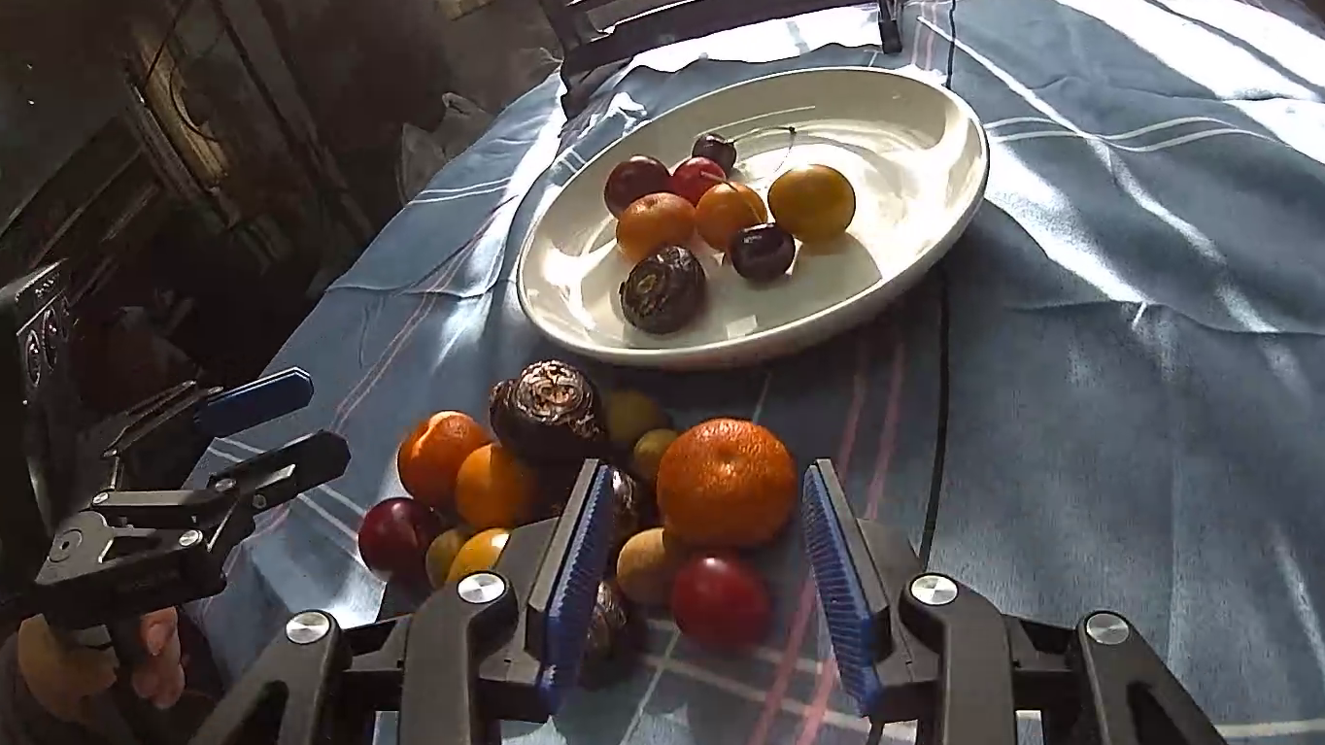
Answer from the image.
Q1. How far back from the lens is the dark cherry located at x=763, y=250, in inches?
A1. about 10.6 inches

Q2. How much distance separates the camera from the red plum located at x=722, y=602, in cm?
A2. about 15.6 centimeters

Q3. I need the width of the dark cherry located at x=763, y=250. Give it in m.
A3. about 0.031 meters

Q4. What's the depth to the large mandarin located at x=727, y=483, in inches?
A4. about 6.9 inches

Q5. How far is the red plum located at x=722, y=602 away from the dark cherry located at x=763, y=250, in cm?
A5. about 16.0 centimeters

